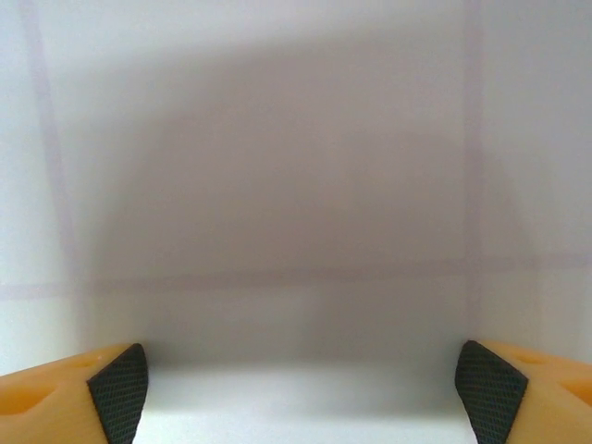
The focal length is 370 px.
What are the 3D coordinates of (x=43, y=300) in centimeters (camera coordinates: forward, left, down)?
(9.4, 6.5, 1.9)

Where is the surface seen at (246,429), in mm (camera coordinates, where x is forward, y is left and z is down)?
(97, 13, 55)

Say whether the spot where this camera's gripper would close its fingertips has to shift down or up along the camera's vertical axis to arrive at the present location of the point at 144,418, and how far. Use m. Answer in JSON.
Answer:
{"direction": "down", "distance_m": 0.018}

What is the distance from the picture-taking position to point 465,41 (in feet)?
0.264

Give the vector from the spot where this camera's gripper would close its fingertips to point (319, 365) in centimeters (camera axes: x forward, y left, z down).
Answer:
(0.1, -0.4, 0.2)

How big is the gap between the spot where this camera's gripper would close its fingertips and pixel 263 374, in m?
0.011

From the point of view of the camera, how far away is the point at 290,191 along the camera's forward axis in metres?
0.087

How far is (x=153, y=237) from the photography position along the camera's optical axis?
0.295ft

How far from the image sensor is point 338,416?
9.6cm

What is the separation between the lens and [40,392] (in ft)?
0.233

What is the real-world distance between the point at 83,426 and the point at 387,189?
7.9 cm

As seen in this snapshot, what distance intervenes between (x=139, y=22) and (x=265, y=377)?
9.1 cm

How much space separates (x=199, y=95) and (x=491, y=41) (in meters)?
0.067

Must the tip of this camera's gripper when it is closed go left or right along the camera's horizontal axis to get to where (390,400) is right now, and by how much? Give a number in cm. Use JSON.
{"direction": "right", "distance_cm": 2.3}

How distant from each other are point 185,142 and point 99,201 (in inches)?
1.03

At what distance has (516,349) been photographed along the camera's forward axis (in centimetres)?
8.2

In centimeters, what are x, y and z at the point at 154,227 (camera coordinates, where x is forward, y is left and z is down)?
(9.0, 3.5, 0.0)

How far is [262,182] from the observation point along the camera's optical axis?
8.7cm

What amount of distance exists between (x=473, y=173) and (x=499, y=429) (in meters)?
0.056

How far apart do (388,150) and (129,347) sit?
77 mm

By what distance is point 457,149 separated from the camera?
84 mm

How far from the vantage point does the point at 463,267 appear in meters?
0.088
